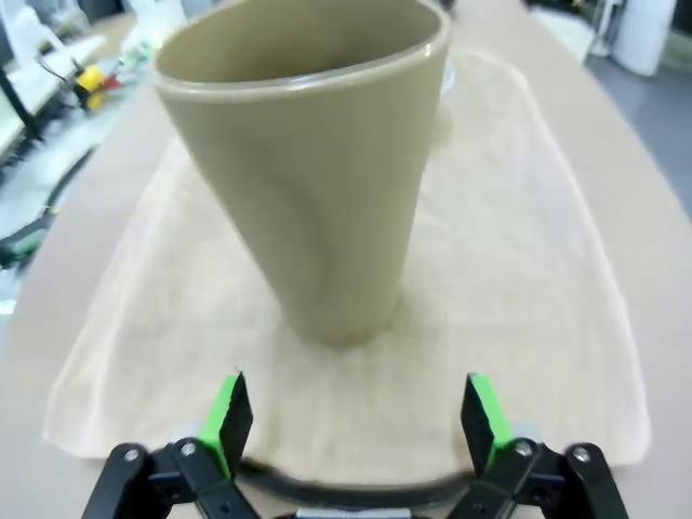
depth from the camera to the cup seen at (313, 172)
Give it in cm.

Approximately 9.4 cm.

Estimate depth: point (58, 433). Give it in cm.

I'd estimate 18.8 cm.

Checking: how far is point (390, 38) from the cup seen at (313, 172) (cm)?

~7.3 cm

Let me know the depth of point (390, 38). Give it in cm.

12.7 cm from the camera.

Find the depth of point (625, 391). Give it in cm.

It's about 17.2 cm away.

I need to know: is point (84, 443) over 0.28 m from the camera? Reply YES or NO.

NO

